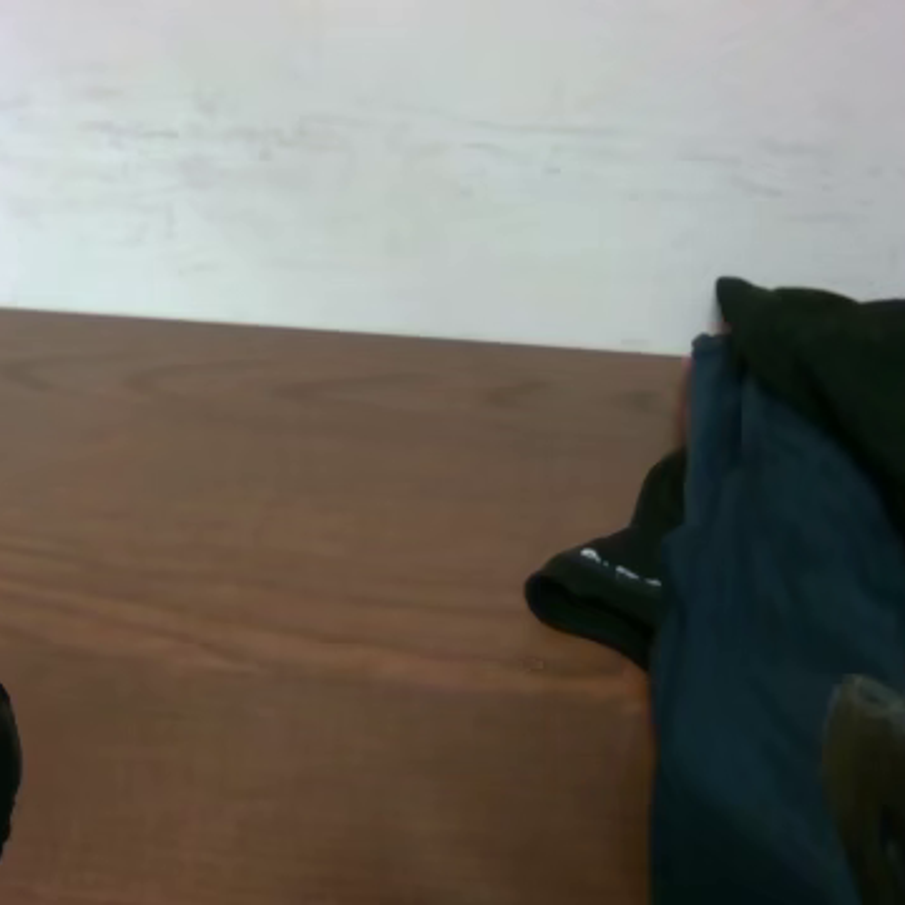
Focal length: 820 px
Swinging the camera right or left would put the dark fabric at x=790, y=579 closer to the centre of view. Which is it? right
To make the centring error on the dark fabric at x=790, y=579 worse, should the camera be rotated right or left? left
Does a leftward nudge carry the dark cloth at x=597, y=602 away from the centre or toward the centre of the image? toward the centre
